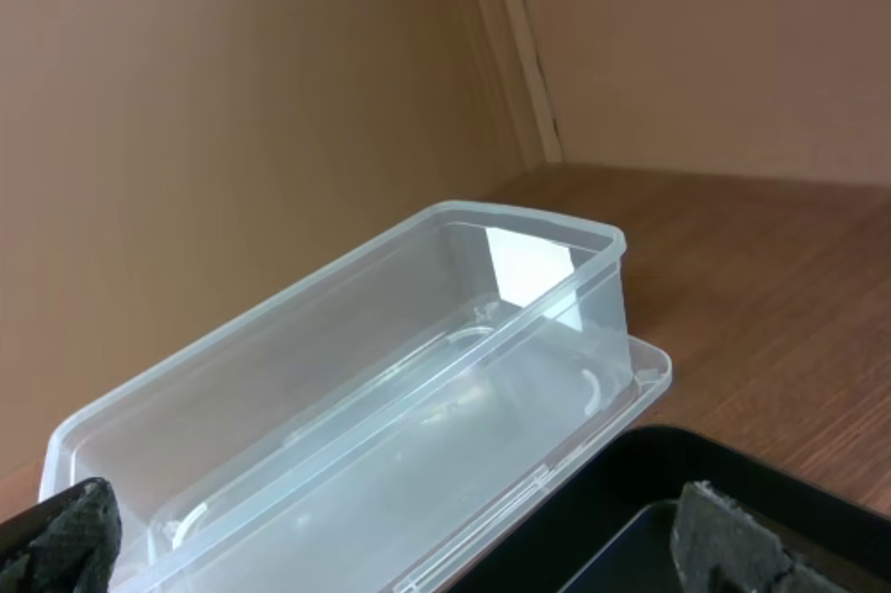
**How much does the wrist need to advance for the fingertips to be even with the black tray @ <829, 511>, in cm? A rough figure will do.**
10 cm

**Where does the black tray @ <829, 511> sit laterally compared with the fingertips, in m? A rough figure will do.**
right: 0.17 m

